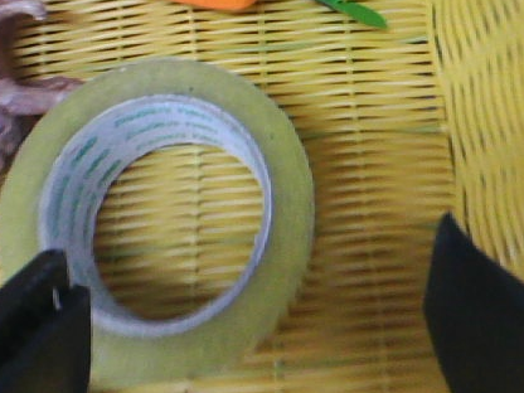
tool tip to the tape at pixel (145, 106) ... 13 centimeters
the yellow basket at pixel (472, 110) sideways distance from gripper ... 9 centimeters right
